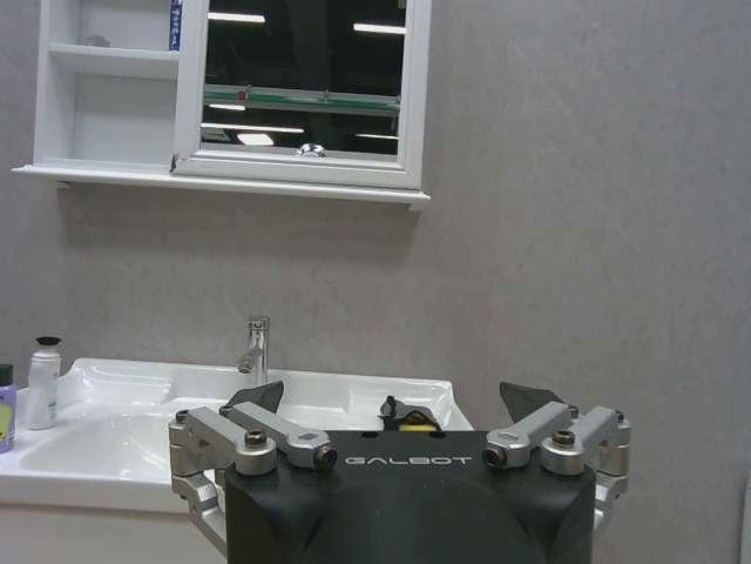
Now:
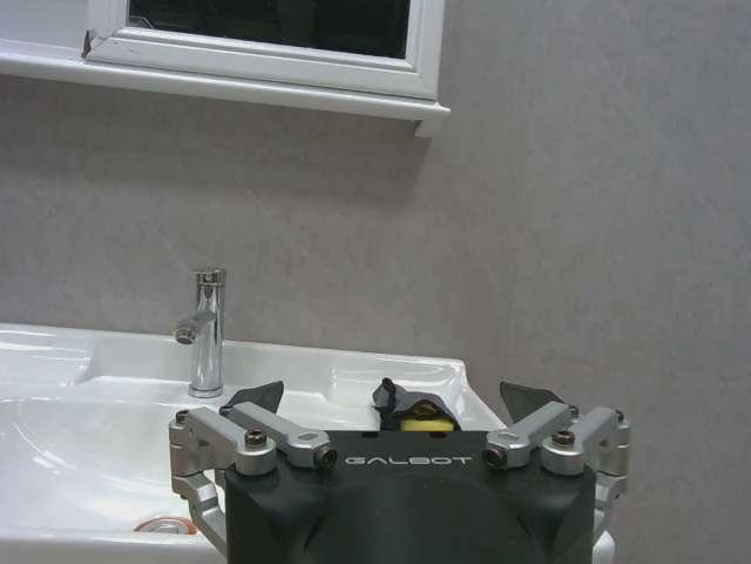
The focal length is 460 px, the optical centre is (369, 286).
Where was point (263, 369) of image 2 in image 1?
[297, 390]
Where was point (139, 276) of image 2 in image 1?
[204, 322]
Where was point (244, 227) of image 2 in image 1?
[281, 283]
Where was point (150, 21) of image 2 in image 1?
[215, 146]
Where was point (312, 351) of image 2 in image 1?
[334, 376]
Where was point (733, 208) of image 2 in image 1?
[664, 255]
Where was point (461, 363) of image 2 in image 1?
[450, 383]
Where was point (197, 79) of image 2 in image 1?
[248, 184]
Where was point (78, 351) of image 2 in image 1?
[162, 379]
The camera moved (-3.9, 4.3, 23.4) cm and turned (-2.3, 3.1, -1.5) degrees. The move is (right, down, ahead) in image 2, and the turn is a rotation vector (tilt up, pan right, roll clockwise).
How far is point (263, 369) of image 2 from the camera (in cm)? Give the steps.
Same point in image 1: (297, 390)
Lens distortion: small
Without the rotation = (297, 390) rotated by (2.3, -3.1, 1.5) degrees = (269, 369)
Parallax in x = 269 - 263 = 6 px, too small to triangulate
Estimated depth: about 73.7 cm
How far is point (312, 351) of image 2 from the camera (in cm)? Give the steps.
Same point in image 1: (334, 376)
Lens distortion: small
Without the rotation = (334, 376) rotated by (2.3, -3.1, 1.5) degrees = (307, 356)
Parallax in x = 307 - 312 = -5 px, too small to triangulate
Estimated depth: about 74.8 cm
